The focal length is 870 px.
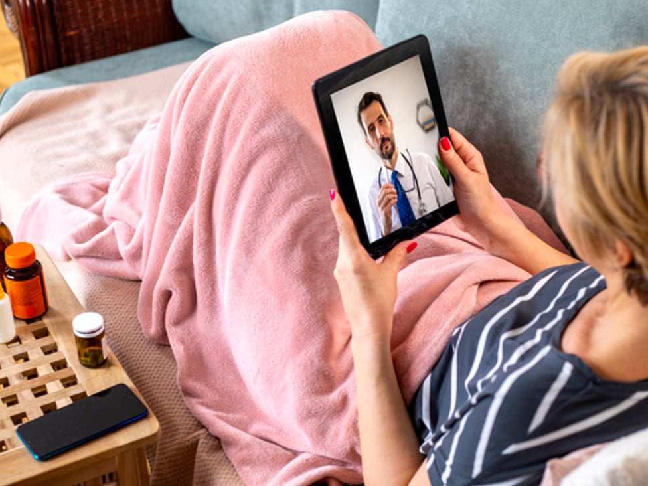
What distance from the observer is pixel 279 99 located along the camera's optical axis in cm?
128

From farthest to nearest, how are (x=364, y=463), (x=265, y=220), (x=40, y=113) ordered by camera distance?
1. (x=40, y=113)
2. (x=265, y=220)
3. (x=364, y=463)

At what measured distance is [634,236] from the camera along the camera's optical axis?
0.72 meters

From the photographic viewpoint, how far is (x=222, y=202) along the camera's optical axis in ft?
4.18

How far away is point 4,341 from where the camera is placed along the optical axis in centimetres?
123

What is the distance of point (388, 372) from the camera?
3.38 feet

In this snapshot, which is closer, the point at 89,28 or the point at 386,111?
the point at 386,111

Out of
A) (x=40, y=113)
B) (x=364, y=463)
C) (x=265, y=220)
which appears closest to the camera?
(x=364, y=463)

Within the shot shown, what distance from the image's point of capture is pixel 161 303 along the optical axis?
4.45 feet

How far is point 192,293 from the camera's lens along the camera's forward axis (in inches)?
53.4

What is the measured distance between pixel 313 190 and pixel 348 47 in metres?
0.27

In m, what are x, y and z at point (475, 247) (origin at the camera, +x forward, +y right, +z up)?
(1.32, 0.23, -0.01)

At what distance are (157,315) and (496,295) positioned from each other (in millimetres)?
541

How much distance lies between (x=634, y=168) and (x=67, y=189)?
48.0 inches

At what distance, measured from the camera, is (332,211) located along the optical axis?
3.68 feet

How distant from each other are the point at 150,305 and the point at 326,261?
1.06 feet

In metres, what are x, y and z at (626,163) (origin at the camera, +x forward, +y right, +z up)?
(0.71, 0.25, 0.07)

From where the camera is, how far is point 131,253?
146 cm

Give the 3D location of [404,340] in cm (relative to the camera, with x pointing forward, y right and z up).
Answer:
(115, 11, -13)

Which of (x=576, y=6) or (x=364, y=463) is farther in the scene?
(x=576, y=6)

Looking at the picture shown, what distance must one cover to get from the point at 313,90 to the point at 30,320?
556 mm

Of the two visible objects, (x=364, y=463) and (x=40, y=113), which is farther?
(x=40, y=113)

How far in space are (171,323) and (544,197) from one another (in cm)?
72
